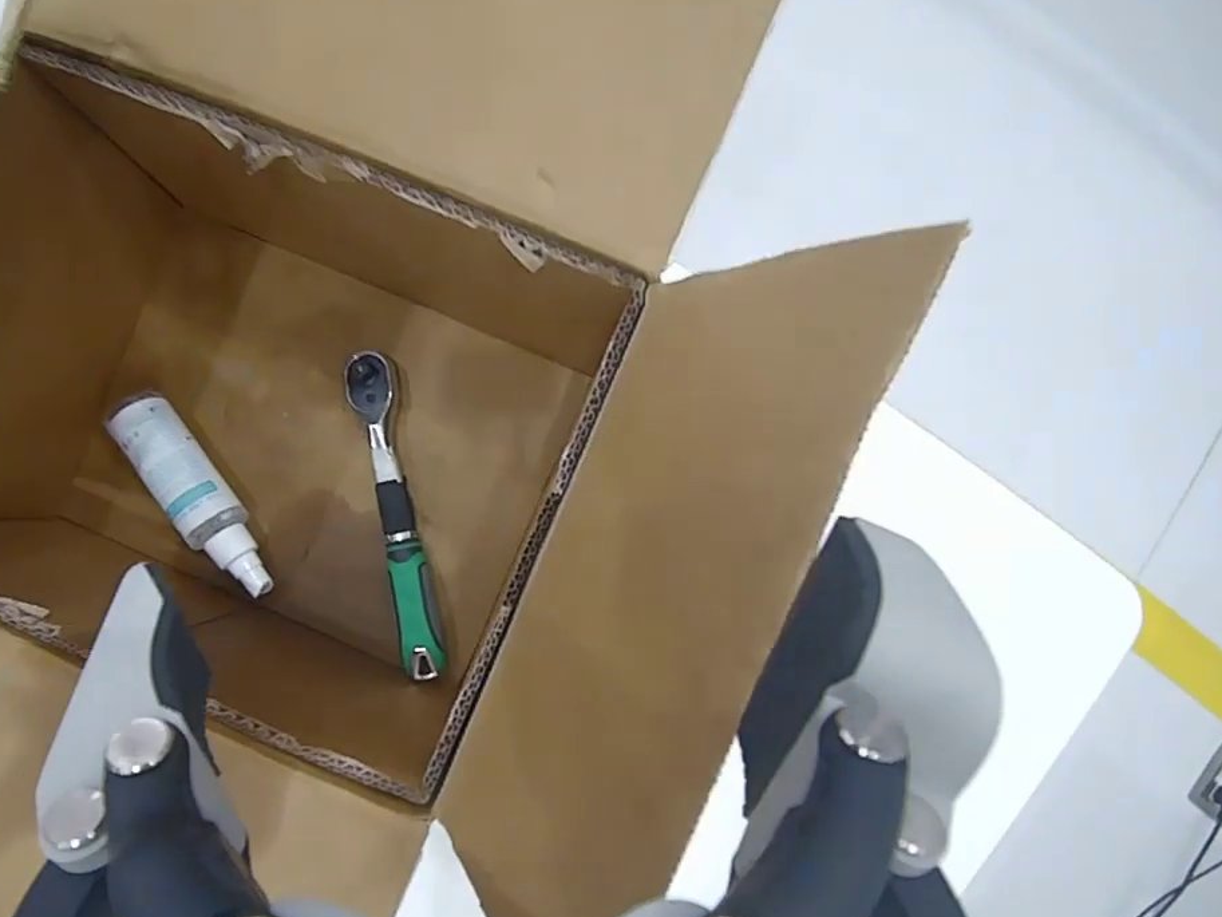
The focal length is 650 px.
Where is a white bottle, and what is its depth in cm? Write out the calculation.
Location: (159, 446)
Edge pixels: (127, 400), (263, 594)
Size in the image = sqrt((263 - 127)^2 + (594 - 400)^2) = 237 px
Actual size: about 13.7 cm
Depth = focal length * actual size / size in the image = 650 * 13.7 / 237 = 37.6 cm
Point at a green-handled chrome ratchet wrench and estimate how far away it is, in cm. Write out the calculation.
Location: (368, 372)
Edge pixels: (364, 351), (425, 679)
Size in the image = sqrt((425 - 364)^2 + (679 - 351)^2) = 334 px
Actual size: about 20.1 cm
Depth = focal length * actual size / size in the image = 650 * 20.1 / 334 = 39.1 cm
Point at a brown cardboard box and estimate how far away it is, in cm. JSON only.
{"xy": [339, 78], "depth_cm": 24.0}
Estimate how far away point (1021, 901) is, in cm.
106.7
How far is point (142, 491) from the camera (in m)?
0.41
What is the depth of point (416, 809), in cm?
25.7
